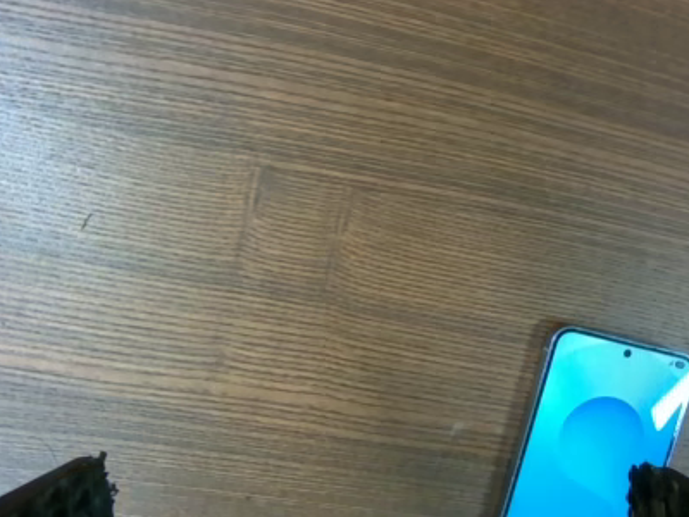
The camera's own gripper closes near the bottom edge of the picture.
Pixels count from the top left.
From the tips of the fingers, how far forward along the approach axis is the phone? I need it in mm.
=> 132 mm
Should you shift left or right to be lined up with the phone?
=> right
